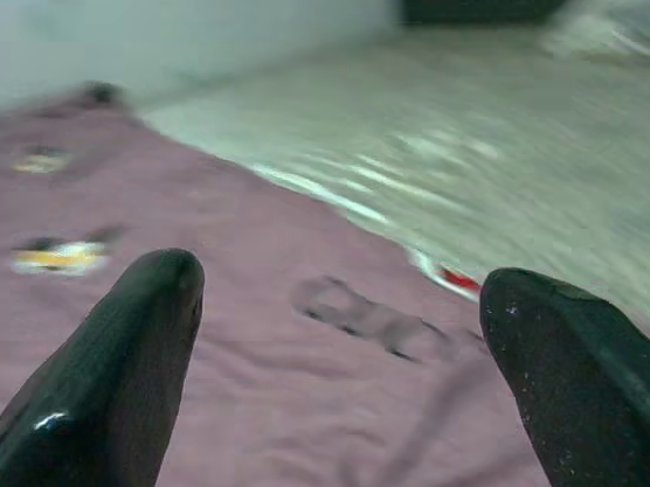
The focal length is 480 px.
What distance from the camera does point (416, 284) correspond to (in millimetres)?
381

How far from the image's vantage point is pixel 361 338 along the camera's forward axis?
1.089 ft

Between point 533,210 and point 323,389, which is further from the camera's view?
point 533,210

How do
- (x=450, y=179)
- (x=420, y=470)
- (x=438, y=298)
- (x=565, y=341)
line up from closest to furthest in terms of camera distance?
(x=565, y=341), (x=420, y=470), (x=438, y=298), (x=450, y=179)

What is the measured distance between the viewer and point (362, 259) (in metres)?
0.42

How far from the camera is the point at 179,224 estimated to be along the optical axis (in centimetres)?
53.1

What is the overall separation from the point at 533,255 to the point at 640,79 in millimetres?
589

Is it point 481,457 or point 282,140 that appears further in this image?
point 282,140

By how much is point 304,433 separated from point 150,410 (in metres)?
0.21

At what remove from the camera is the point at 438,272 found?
422 millimetres

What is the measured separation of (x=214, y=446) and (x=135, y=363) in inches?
9.25

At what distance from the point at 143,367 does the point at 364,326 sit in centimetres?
28.4

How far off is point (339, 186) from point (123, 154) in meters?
0.41

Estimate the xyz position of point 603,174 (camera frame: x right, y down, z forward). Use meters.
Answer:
(0.311, -0.077, 0.539)

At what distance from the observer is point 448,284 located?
0.39 m

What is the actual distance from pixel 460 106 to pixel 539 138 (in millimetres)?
206

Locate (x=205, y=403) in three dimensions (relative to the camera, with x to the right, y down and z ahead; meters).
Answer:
(-0.077, 0.103, 0.304)

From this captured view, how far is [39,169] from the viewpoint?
79.4 cm

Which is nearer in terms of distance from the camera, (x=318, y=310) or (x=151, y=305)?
(x=151, y=305)

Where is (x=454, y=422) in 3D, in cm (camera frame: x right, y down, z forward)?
(7.2, 10.0, 26.6)

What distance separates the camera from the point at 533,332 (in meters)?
0.08

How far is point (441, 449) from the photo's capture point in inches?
9.92

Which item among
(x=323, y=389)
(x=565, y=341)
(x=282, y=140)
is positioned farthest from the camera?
(x=282, y=140)
